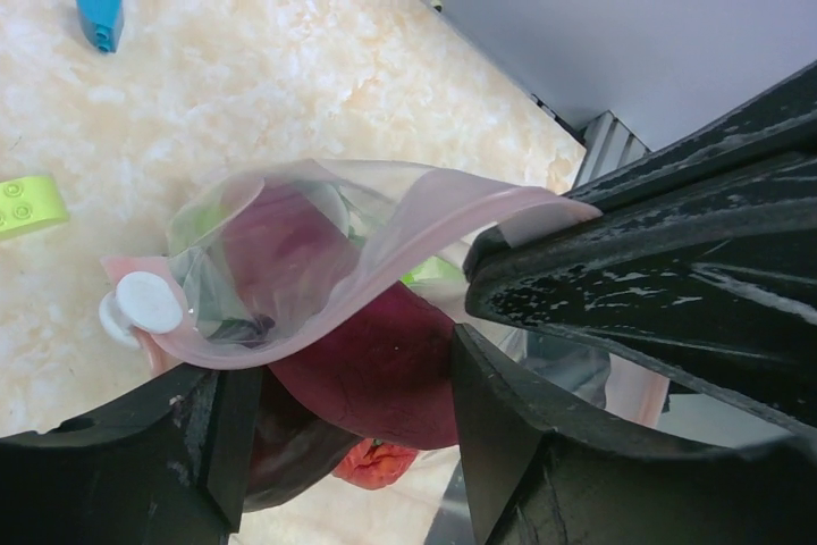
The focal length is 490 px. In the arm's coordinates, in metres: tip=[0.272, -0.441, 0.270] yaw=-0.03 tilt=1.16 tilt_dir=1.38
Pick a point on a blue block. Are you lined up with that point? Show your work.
Blue block: at (103, 40)
Spot straight below the gripper: (354, 336)
Gap right in the image ≈ -0.119 m
Gap up in the image ≈ 0.246 m
Image right, in the arm's axes = (cos(yaw), sin(yaw)) = (cos(-0.03), sin(-0.03)) = (1.000, -0.030)
Image up, in the arm's axes = (-sin(yaw), cos(yaw)) = (0.030, 1.000)
Move = gap right × image right + gap up × image up = -0.119 × (1.000, -0.030) + 0.246 × (0.030, 1.000) = (-0.112, 0.250) m
Goal = tip + move = (0.272, -0.441) + (-0.112, 0.250) = (0.160, -0.191) m
Length of the move = √((-0.112)² + 0.250²) = 0.274 m
Lined up (within 0.02 m)? 0.274 ≥ 0.02, so no
